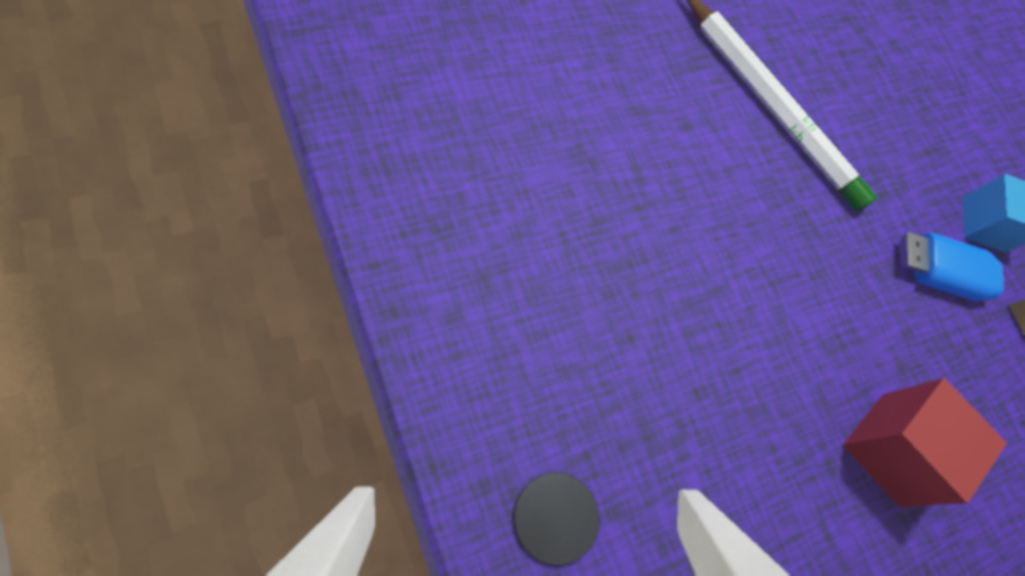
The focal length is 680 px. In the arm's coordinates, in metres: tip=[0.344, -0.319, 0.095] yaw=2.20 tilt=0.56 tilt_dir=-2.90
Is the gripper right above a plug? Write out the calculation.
Plug: at (952, 266)
Where the gripper would land: (477, 516)
Error right in the image ≈ 0.174 m
Error up in the image ≈ 0.091 m
Image right, in the arm's axes = (cos(yaw), sin(yaw)) = (cos(2.20), sin(2.20)) = (-0.589, 0.808)
Image up, in the arm's axes = (-sin(yaw), cos(yaw)) = (-0.808, -0.589)
Move = error right × image right + error up × image up = 0.174 × (-0.589, 0.808) + 0.091 × (-0.808, -0.589) = (-0.176, 0.087) m
New position = tip + move = (0.344, -0.319) + (-0.176, 0.087) = (0.168, -0.232) m
Length of the move = √((-0.176)² + 0.087²) = 0.196 m
Lined up (within 0.02 m)? 0.196 ≥ 0.02, so no
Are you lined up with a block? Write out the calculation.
Block: at (926, 445)
Where the gripper would land: (477, 516)
Error right in the image ≈ 0.131 m
Error up in the image ≈ 0.022 m
Image right, in the arm's axes = (cos(yaw), sin(yaw)) = (cos(2.20), sin(2.20)) = (-0.589, 0.808)
Image up, in the arm's axes = (-sin(yaw), cos(yaw)) = (-0.808, -0.589)
Move = error right × image right + error up × image up = 0.131 × (-0.589, 0.808) + 0.022 × (-0.808, -0.589) = (-0.095, 0.093) m
New position = tip + move = (0.344, -0.319) + (-0.095, 0.093) = (0.249, -0.226) m
Length of the move = √((-0.095)² + 0.093²) = 0.133 m
Lined up (within 0.02 m)? 0.133 ≥ 0.02, so no
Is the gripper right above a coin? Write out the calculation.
Coin: at (556, 519)
Where the gripper would land: (477, 516)
Error right in the image ≈ 0.023 m
Error up in the image ≈ -0.001 m
Image right, in the arm's axes = (cos(yaw), sin(yaw)) = (cos(2.20), sin(2.20)) = (-0.589, 0.808)
Image up, in the arm's axes = (-sin(yaw), cos(yaw)) = (-0.808, -0.589)
Move = error right × image right + error up × image up = 0.023 × (-0.589, 0.808) + (-0.001) × (-0.808, -0.589) = (-0.013, 0.019) m
New position = tip + move = (0.344, -0.319) + (-0.013, 0.019) = (0.331, -0.300) m
Length of the move = √((-0.013)² + 0.019²) = 0.023 m
Lined up (within 0.02 m)? 0.023 ≥ 0.02, so no
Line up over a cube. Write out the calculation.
Cube: at (996, 213)
Where the gripper would land: (477, 516)
Error right in the image ≈ 0.196 m
Error up in the image ≈ 0.113 m
Image right, in the arm's axes = (cos(yaw), sin(yaw)) = (cos(2.20), sin(2.20)) = (-0.589, 0.808)
Image up, in the arm's axes = (-sin(yaw), cos(yaw)) = (-0.808, -0.589)
Move = error right × image right + error up × image up = 0.196 × (-0.589, 0.808) + 0.113 × (-0.808, -0.589) = (-0.207, 0.092) m
New position = tip + move = (0.344, -0.319) + (-0.207, 0.092) = (0.137, -0.227) m
Length of the move = √((-0.207)² + 0.092²) = 0.227 m
Already lined up (within 0.02 m)? 0.227 ≥ 0.02, so no
